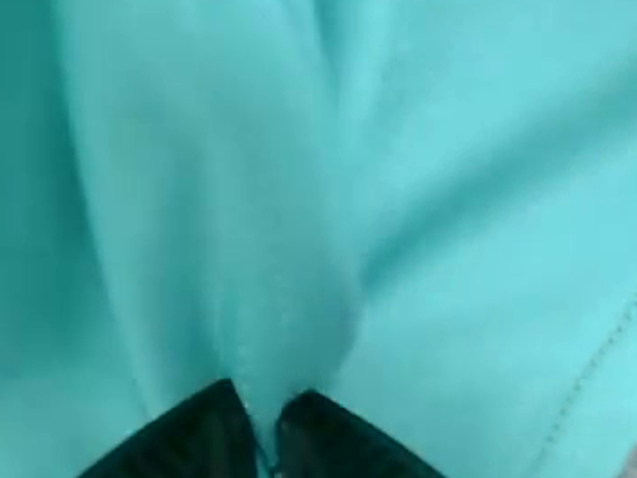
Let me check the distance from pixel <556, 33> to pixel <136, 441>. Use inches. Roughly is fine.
3 inches
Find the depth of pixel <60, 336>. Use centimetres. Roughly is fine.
13 centimetres
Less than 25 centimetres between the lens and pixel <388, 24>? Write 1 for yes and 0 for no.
1
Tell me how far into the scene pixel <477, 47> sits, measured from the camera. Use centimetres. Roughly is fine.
11 centimetres
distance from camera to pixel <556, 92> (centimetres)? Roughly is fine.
11 centimetres
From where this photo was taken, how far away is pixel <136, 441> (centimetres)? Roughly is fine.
11 centimetres
